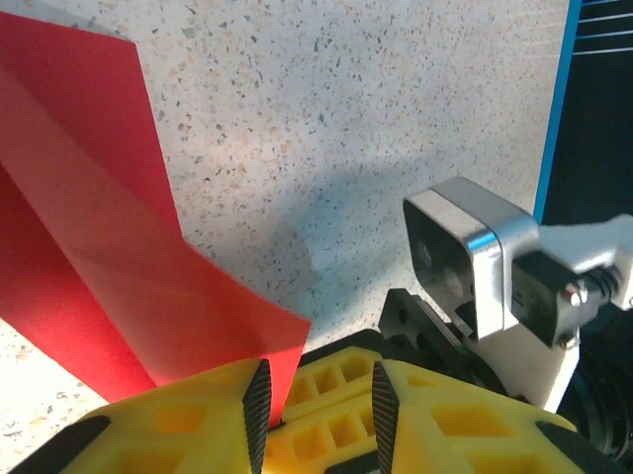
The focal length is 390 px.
**Length of the straight line joining the spot at 431,375 and the spot at 187,129, in centimetres? Just the number.**
11.4

**How distant is the spot at 500,145 from the spot at 435,322, in centimetres? Just the number.**
26.0

**does the camera sit more than 9cm from the spot at 320,184
(Y/N)**
Y

**how far away is the spot at 500,145 from the camera in this shot
Measure in centimetres. Just the number.**
35.9

**When you look at this picture and think about how far things are from the camera, which would you say is nearer, the spot at 187,129 or the spot at 431,375?**
spot at 431,375

**What's the straight distance from the spot at 320,184 over to the spot at 176,208, in centimetres? Just the number.**
7.7

